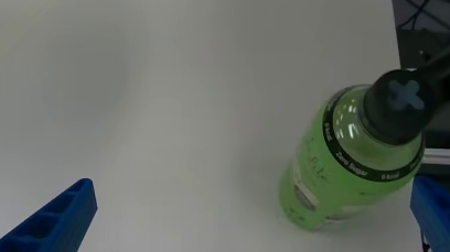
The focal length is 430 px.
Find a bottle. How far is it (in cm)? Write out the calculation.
Pixel: (356, 149)
Endpoints: (330, 99), (385, 194)
Size in the image = √((385 - 330)² + (194 - 99)²) = 110 px
True size ≈ 5.8 cm
Depth = focal length × true size / size in the image = 430 × 5.8 / 110 = 22.7 cm
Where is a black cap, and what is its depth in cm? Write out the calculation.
Pixel: (396, 107)
Endpoints: (370, 134), (426, 79)
Size in the image = √((426 - 370)² + (134 - 79)²) = 78 px
True size ≈ 3.6 cm
Depth = focal length × true size / size in the image = 430 × 3.6 / 78 = 19.8 cm
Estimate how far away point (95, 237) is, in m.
0.351
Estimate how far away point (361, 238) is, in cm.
36.8
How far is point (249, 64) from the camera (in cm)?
44.0
